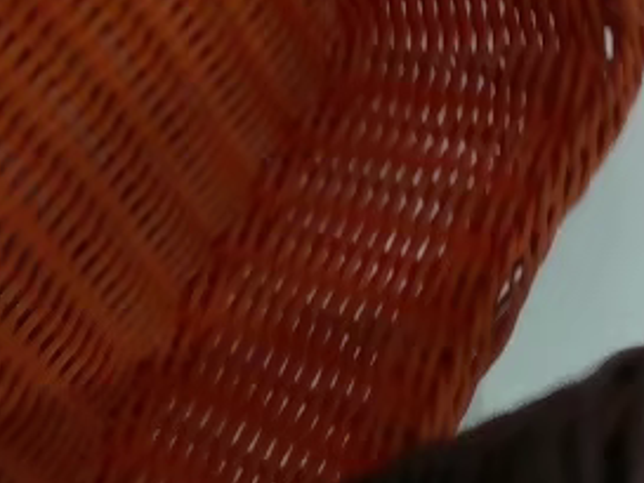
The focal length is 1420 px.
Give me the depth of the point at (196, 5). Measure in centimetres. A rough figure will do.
38 centimetres
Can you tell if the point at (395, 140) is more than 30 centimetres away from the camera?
Yes
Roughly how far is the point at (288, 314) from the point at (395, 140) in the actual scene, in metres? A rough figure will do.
0.06 metres
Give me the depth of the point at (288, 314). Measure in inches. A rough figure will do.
16 inches
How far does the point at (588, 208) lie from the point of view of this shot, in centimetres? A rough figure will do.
60 centimetres
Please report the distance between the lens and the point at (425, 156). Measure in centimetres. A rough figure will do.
41 centimetres
